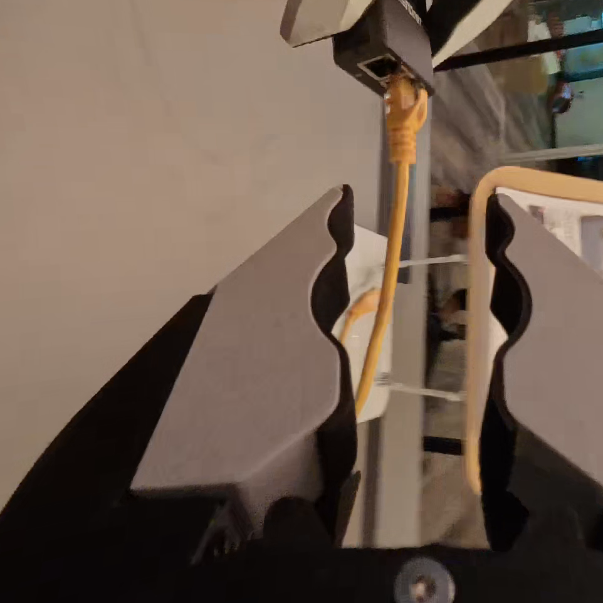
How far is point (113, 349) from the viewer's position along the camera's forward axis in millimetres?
352

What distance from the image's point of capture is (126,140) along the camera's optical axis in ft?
1.149

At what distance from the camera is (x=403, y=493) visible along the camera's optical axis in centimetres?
72.2

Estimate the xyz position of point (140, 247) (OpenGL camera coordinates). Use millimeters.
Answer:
(-98, 39, -362)

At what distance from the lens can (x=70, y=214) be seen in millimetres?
325

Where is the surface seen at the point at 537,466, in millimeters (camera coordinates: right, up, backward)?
(32, -22, -66)

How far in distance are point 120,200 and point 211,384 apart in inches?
11.55

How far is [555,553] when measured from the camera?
5.1 centimetres

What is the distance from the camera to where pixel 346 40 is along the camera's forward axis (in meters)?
0.158

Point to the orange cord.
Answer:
[385, 294]

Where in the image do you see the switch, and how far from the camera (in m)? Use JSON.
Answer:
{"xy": [388, 47], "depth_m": 0.157}

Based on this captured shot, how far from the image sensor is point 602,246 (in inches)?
19.62

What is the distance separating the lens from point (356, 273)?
0.589 metres
